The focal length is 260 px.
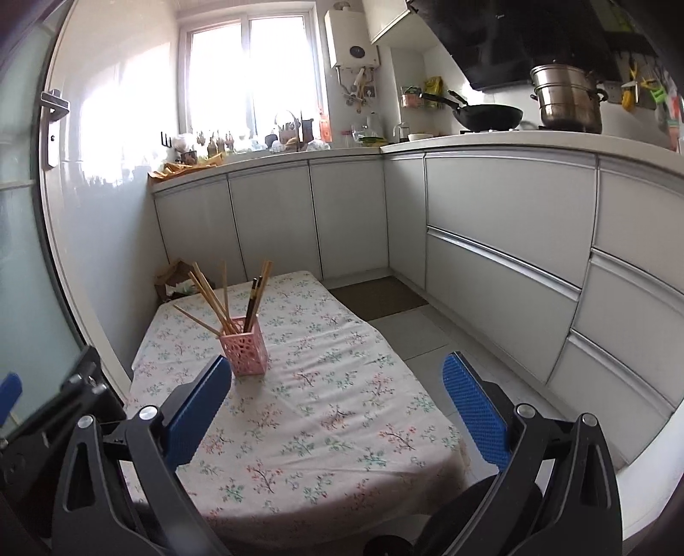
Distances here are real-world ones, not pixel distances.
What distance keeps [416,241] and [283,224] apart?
0.65m

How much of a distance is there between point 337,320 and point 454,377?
1.839 ft

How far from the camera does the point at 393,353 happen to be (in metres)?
0.52

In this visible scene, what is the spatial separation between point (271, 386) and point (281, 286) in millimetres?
448

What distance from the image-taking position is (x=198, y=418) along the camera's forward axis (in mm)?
75

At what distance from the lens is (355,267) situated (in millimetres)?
1499

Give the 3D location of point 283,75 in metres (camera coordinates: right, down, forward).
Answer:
(-0.409, -1.568, 1.495)

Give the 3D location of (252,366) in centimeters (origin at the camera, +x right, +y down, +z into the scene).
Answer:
(-17.1, 16.4, 48.9)

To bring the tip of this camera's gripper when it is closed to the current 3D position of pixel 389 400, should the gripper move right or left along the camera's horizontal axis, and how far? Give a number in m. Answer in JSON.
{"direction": "right", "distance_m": 0.085}

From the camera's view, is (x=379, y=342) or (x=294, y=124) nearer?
(x=379, y=342)

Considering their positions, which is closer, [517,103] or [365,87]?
[517,103]

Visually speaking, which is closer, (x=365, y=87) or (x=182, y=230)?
(x=182, y=230)

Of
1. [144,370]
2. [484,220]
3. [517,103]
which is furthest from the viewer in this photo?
[517,103]

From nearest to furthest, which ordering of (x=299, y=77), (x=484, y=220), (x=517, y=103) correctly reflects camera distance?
(x=484, y=220), (x=517, y=103), (x=299, y=77)

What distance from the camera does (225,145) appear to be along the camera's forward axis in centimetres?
153.0

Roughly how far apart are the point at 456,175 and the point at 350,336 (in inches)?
26.70

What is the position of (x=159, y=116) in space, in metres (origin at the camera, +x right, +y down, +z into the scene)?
(-1.040, -0.972, 1.034)

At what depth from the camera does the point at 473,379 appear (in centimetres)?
8.6

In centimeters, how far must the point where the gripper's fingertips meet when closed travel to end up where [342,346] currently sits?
44.2

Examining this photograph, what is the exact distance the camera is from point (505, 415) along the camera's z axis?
65mm

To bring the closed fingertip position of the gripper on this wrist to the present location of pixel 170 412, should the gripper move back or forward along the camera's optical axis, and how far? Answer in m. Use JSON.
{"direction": "back", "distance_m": 0.064}

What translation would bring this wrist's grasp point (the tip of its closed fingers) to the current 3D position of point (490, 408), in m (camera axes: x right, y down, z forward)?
(0.050, 0.005, -0.059)

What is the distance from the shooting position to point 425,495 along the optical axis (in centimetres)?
27.3

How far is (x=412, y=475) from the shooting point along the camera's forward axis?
0.27 meters

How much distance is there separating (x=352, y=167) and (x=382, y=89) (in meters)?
0.86

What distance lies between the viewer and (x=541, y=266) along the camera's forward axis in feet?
1.85

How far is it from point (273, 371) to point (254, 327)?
0.10m
